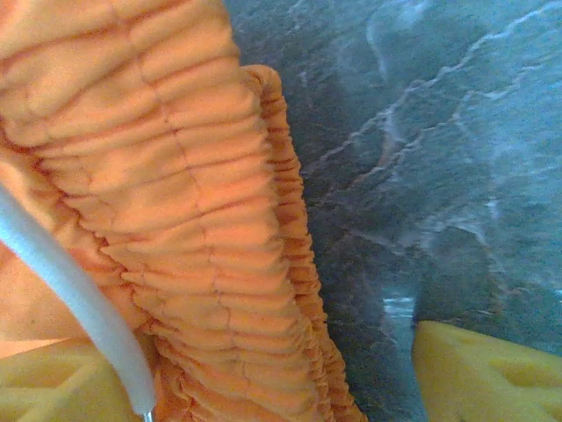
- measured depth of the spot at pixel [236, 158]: 6.4 cm
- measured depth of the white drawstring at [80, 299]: 6.6 cm
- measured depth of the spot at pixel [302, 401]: 7.6 cm
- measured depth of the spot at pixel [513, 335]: 8.9 cm
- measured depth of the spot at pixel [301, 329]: 7.3 cm
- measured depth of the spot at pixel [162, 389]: 8.3 cm
